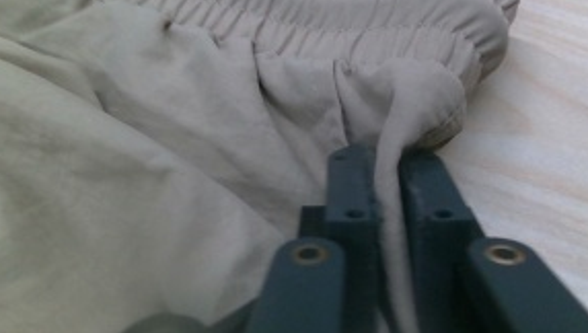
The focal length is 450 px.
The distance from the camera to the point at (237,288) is 0.096 metres.
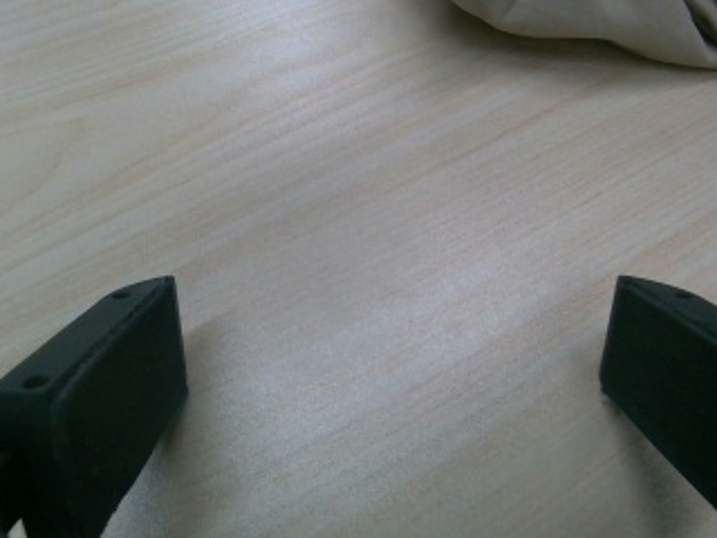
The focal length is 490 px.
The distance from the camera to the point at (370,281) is 0.113 metres.
